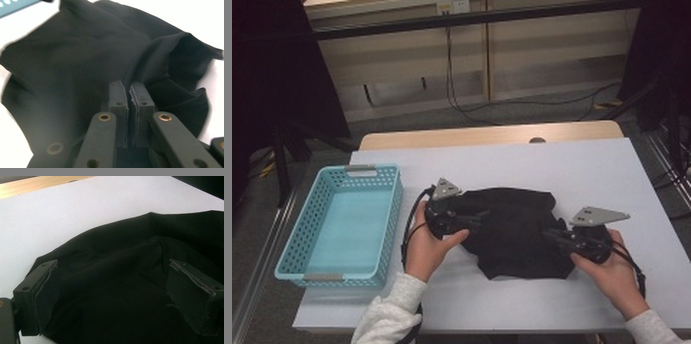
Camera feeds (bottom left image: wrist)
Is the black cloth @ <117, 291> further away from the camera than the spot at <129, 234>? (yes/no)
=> no
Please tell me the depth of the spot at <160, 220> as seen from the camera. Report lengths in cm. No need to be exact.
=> 24 cm
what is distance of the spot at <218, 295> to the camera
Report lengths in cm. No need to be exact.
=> 6 cm
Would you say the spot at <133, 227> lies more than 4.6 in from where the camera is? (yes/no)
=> yes
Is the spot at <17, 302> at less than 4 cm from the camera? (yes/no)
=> no
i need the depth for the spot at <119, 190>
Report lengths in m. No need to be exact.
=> 0.35 m
